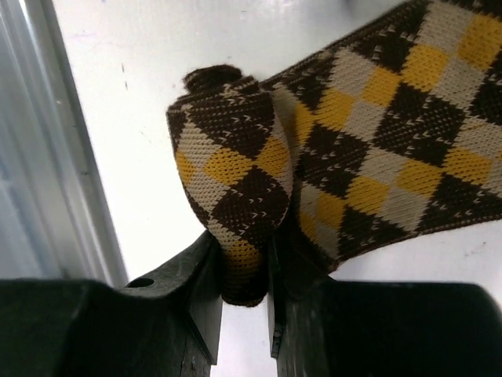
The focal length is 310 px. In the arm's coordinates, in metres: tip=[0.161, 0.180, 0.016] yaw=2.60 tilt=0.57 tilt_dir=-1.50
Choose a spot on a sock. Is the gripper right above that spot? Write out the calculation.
Sock: pixel (376, 133)
Going straight down, the gripper lands at: (253, 215)
Gap right in the image ≈ 0.052 m
Gap up in the image ≈ 0.051 m
Image right, in the arm's axes = (cos(yaw), sin(yaw)) = (cos(2.60), sin(2.60)) = (-0.857, 0.516)
Image up, in the arm's axes = (-sin(yaw), cos(yaw)) = (-0.516, -0.857)
Move = gap right * image right + gap up * image up = 0.052 * (-0.857, 0.516) + 0.051 * (-0.516, -0.857) = (-0.071, -0.017) m
Goal = tip + move = (0.161, 0.180) + (-0.071, -0.017) = (0.090, 0.163) m
Distance to move = sqrt((-0.071)^2 + (-0.017)^2) = 0.073 m
Lined up (within 0.02 m)? 0.073 >= 0.02, so no
